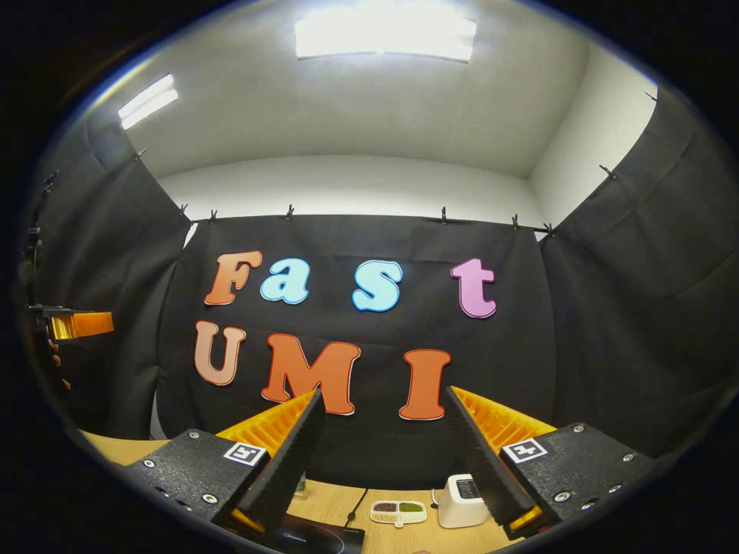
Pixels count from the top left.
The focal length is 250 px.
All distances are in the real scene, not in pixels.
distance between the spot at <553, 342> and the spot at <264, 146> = 105in.
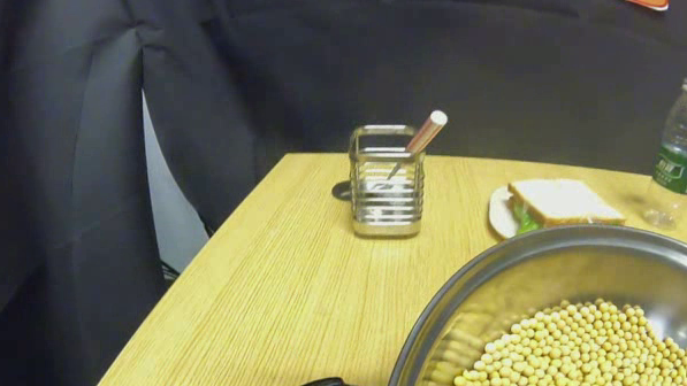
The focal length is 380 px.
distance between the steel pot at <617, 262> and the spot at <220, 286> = 12in.
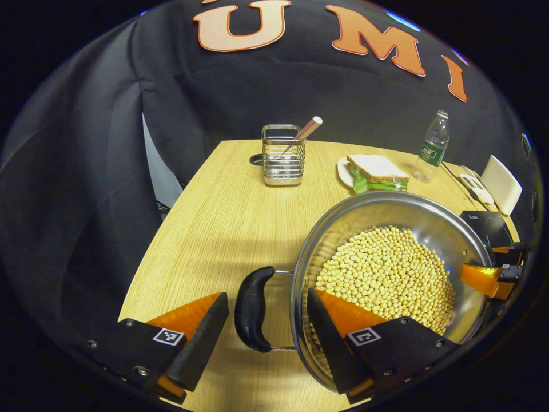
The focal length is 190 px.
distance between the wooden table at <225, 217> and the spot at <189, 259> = 3in.
